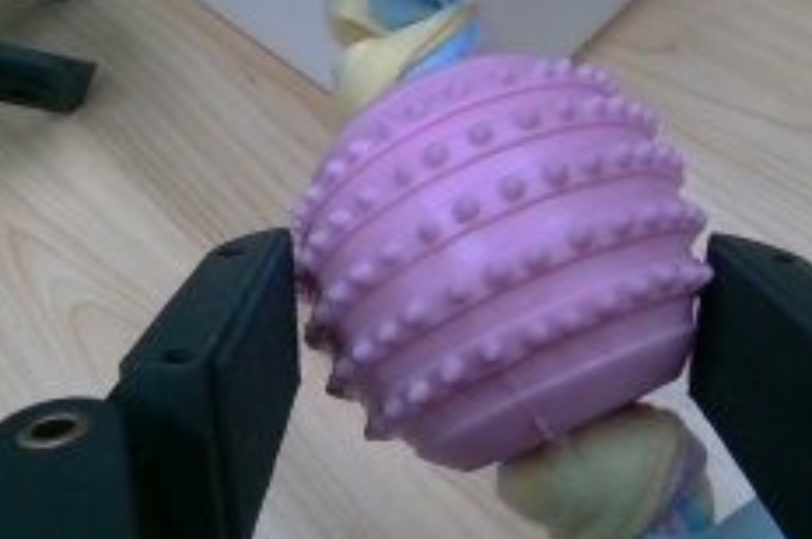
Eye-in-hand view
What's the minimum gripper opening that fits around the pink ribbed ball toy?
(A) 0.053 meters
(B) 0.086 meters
(A)
